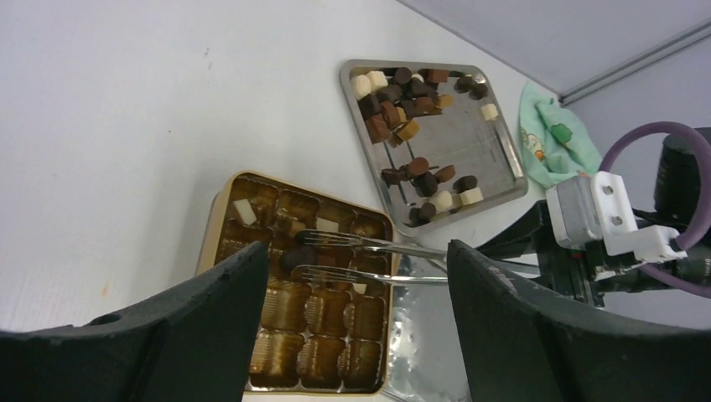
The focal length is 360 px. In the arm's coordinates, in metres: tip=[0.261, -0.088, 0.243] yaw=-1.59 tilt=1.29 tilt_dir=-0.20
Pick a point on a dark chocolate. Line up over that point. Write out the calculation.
Dark chocolate: pixel (403, 74)
Where the gripper would land: (222, 297)
Error right in the image ≈ 0.214 m
Error up in the image ≈ 0.333 m
Image right, in the arm's axes = (cos(yaw), sin(yaw)) = (cos(-1.59), sin(-1.59)) = (-0.019, -1.000)
Image up, in the arm's axes = (-sin(yaw), cos(yaw)) = (1.000, -0.019)
Move = error right × image right + error up × image up = 0.214 × (-0.019, -1.000) + 0.333 × (1.000, -0.019) = (0.329, -0.220) m
New position = tip + move = (0.261, -0.088) + (0.329, -0.220) = (0.590, -0.308) m
Length of the move = √(0.329² + (-0.220)²) = 0.396 m
Lined up before moving (within 0.02 m)? 0.396 ≥ 0.02, so no
